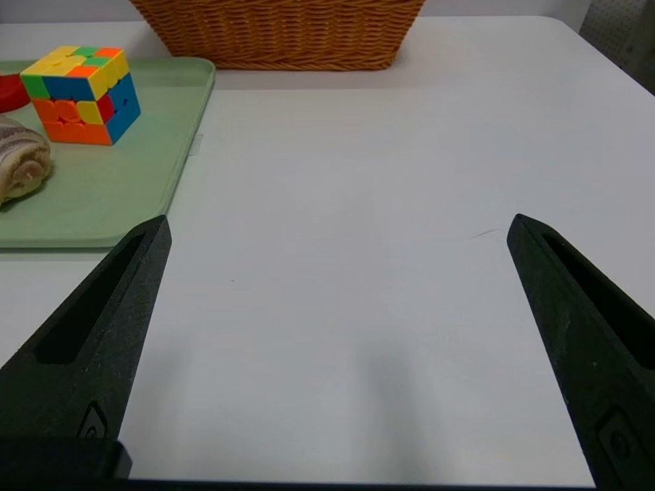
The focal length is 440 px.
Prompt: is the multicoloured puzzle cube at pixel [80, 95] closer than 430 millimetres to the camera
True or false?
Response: true

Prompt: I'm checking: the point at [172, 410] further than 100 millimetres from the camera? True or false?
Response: true

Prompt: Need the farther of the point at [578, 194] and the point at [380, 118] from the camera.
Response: the point at [380, 118]

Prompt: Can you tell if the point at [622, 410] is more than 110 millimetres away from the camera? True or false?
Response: false

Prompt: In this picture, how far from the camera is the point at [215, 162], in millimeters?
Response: 326 millimetres

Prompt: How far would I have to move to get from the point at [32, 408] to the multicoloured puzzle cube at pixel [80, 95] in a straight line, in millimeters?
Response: 311 millimetres

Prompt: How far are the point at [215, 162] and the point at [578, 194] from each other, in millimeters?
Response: 254 millimetres

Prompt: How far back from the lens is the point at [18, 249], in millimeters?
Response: 257 millimetres

